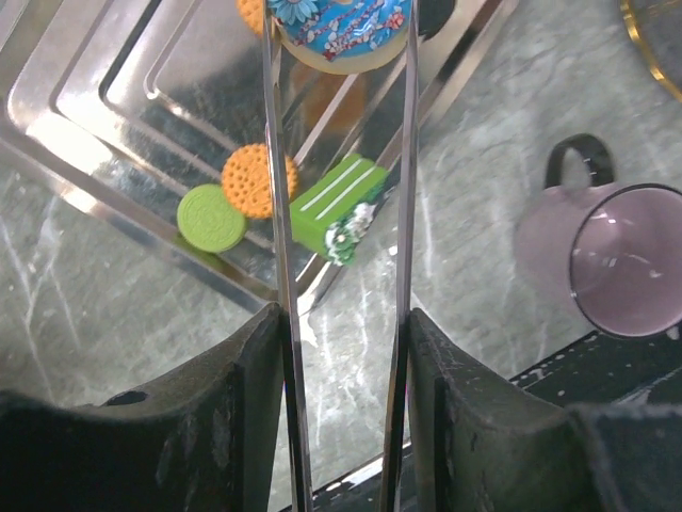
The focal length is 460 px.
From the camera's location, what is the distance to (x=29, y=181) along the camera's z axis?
0.315m

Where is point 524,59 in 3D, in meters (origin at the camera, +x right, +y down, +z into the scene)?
(0.129, -0.137, 0.313)

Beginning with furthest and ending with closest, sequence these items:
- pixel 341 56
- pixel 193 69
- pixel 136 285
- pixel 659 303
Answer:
pixel 136 285 > pixel 193 69 > pixel 659 303 > pixel 341 56

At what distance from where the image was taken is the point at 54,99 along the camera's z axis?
0.307 metres

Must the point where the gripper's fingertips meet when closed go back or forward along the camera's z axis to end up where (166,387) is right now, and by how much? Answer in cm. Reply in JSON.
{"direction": "back", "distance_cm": 6.7}

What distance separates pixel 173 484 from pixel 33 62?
0.336 m

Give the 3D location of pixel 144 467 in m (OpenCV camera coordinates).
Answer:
(-0.022, 0.024, 0.053)

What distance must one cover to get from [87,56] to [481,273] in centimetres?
30.3

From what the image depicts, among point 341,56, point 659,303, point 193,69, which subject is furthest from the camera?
point 193,69

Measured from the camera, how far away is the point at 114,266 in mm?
325

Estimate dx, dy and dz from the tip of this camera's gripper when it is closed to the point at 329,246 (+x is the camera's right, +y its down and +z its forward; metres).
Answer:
(-0.009, -0.024, 0.128)

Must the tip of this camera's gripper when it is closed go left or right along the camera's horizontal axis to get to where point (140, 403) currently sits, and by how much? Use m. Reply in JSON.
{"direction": "left", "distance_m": 0.033}

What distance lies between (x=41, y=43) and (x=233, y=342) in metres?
0.298

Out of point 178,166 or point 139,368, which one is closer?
point 178,166

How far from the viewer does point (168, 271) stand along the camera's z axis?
0.327 m

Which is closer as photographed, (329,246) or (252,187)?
(329,246)

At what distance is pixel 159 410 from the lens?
6.7cm

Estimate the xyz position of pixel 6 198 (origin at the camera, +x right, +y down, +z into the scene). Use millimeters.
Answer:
(-221, -38, 316)

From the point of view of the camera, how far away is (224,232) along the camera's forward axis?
313 mm

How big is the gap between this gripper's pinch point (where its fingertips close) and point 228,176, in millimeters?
183

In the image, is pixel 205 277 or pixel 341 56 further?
pixel 205 277

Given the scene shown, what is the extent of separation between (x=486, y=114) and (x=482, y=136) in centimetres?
1.5

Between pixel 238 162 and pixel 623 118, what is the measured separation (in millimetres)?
276

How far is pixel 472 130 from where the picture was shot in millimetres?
319

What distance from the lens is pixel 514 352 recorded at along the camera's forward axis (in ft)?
1.132

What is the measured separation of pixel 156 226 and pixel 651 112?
0.363m

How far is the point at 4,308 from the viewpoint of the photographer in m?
0.327
